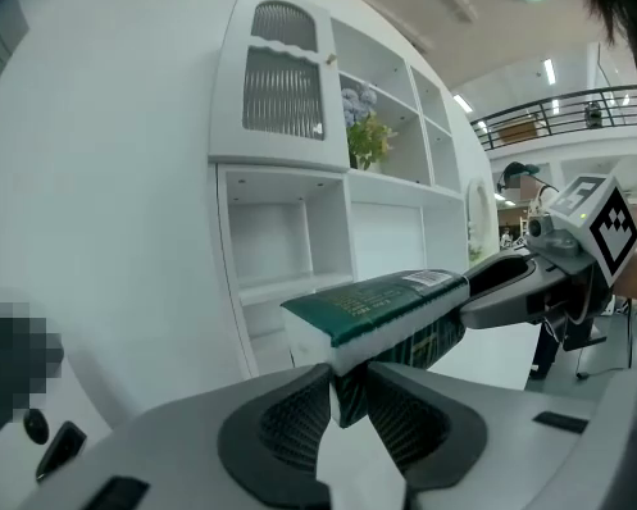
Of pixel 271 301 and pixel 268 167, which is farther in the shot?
pixel 271 301

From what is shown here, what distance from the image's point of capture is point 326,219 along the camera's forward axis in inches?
21.01

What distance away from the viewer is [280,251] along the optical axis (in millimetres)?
623

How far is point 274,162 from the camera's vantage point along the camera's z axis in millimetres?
365

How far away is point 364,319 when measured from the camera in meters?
0.10

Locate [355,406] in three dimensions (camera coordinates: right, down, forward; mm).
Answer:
(21, 94, 97)

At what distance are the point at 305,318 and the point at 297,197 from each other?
51.4cm

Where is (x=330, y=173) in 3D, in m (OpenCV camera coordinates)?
(0.024, -0.187, 0.431)

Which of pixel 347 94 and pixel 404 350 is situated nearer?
pixel 404 350

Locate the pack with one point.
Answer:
[380, 308]

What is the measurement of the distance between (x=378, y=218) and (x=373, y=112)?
427 mm

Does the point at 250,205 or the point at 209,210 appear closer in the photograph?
the point at 209,210

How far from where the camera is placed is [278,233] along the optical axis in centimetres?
62.0

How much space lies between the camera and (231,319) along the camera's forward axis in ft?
1.09

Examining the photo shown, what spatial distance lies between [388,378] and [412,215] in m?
1.01

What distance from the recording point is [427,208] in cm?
93.2

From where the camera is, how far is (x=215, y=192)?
0.32 m

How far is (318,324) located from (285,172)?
1.161ft
